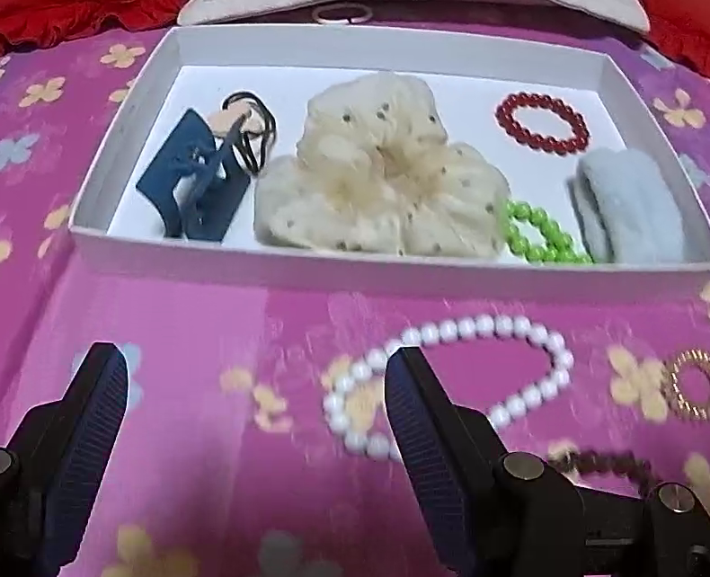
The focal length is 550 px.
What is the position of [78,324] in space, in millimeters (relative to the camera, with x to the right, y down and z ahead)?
(-131, 19, 241)

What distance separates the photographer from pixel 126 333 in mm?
241

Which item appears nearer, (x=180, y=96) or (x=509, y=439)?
(x=509, y=439)

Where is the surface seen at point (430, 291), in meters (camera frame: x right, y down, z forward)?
(0.036, 0.002, 0.261)

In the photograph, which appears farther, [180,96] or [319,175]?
[180,96]

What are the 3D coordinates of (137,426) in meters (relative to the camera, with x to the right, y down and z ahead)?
(-0.089, 0.060, 0.215)

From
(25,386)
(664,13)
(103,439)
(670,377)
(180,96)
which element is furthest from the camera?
(664,13)

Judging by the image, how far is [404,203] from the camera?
0.865 feet

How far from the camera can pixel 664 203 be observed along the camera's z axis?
262mm

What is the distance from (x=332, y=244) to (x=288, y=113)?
0.142m

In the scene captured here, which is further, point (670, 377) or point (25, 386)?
point (670, 377)

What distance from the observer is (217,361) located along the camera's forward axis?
9.36 inches

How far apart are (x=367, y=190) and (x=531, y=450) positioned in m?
0.144

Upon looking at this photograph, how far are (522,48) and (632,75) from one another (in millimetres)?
131

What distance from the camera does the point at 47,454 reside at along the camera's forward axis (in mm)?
76

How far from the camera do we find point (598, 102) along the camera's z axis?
1.268 feet

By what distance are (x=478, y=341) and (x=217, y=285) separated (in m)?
0.128

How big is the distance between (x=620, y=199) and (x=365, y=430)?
17.8 cm

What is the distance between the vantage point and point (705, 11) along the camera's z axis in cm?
43.9

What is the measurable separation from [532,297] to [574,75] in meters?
0.221

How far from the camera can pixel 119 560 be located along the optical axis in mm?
180

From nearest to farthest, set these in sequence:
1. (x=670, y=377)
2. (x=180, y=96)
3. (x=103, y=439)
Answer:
(x=103, y=439) → (x=670, y=377) → (x=180, y=96)

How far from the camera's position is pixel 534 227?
29.5cm
